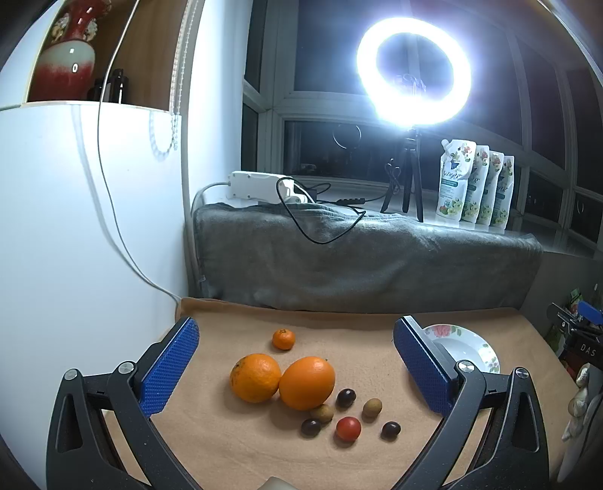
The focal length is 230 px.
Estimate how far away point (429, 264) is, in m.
0.373
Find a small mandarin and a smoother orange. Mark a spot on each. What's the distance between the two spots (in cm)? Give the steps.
Small mandarin: at (283, 339), depth ≈ 35.4 cm
Smoother orange: at (307, 382), depth ≈ 23.7 cm
Gap across the image ≈ 3.6 cm
Depth gap = 35.4 − 23.7 = 11.7 cm
Total distance = √(gap across the image² + depth gap²) = √(3.6² + 11.7²) = 12.2 cm
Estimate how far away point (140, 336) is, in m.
0.284
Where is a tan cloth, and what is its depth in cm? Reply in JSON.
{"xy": [234, 444], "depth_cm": 19.5}
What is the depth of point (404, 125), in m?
0.423
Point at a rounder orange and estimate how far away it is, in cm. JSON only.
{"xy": [255, 378], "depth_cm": 25.1}
